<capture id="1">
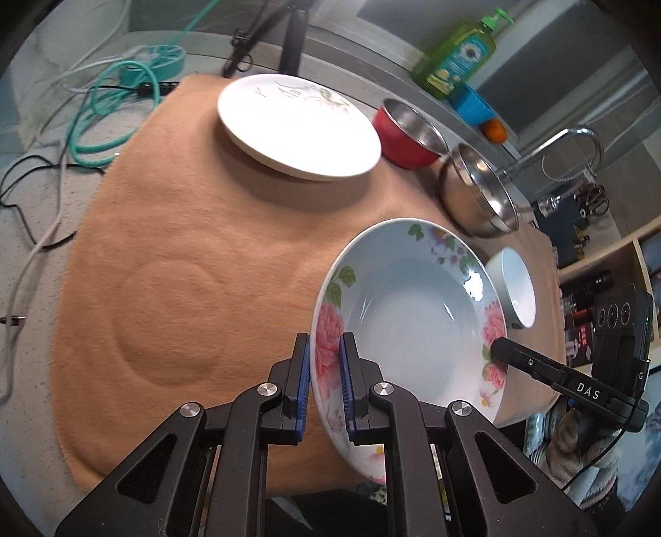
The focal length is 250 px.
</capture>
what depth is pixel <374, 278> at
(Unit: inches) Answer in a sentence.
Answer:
Pixel <374, 278> sits about 6.2 inches away.
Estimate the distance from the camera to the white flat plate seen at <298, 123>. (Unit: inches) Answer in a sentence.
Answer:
It's about 9.9 inches away.
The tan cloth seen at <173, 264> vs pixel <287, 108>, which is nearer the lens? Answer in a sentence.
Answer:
The tan cloth seen at <173, 264> sits closer.
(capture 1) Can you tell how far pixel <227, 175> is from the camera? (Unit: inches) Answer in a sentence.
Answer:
Pixel <227, 175> sits about 7.6 inches away.
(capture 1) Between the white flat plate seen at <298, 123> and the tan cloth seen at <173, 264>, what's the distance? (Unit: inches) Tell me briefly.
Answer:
About 8.1 inches apart.
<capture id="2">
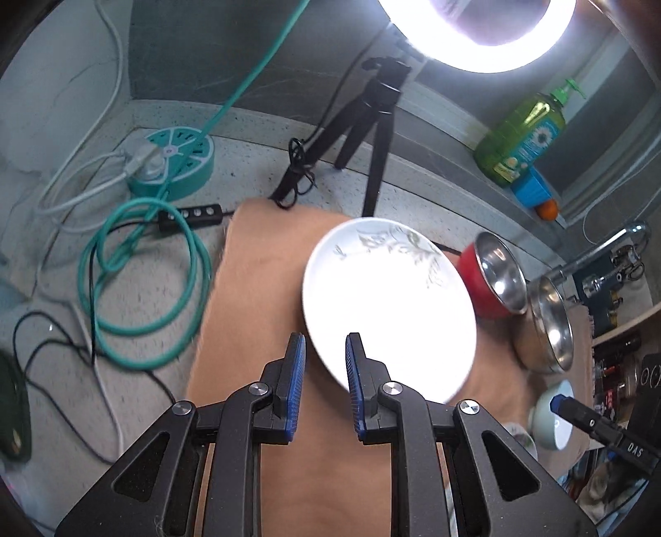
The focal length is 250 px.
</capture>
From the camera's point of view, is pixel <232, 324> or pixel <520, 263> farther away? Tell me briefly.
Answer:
Pixel <520, 263>.
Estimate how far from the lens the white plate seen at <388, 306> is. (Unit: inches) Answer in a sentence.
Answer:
The camera is 9.1 inches from the white plate seen at <388, 306>.
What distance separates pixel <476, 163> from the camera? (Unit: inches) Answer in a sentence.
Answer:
The camera is 15.1 inches from pixel <476, 163>.
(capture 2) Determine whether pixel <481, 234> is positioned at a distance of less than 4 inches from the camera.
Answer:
no
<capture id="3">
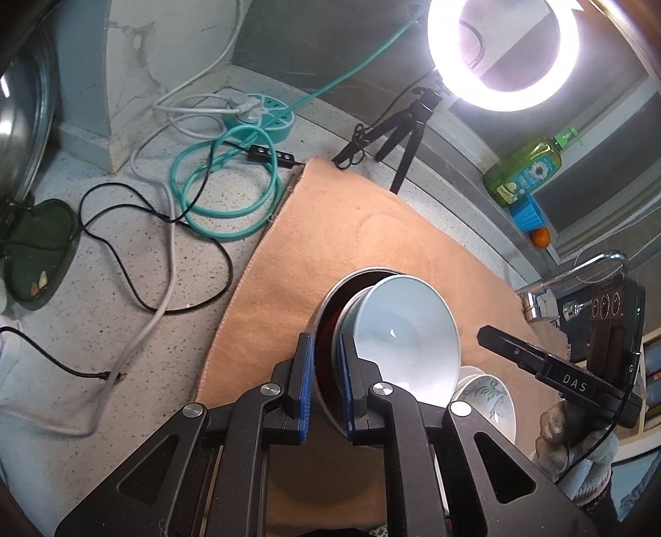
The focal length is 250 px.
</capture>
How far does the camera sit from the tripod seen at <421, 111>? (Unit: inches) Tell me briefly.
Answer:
Estimated at 10.7 inches.
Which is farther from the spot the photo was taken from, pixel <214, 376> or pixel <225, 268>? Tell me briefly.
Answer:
pixel <225, 268>
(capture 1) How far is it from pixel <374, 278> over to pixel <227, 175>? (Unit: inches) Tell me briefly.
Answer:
Approximately 5.8 inches.
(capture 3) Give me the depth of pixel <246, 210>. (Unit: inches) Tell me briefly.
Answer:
Around 11.1 inches.
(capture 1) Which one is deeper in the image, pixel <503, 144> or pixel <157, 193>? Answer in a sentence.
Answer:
I think pixel <503, 144>.
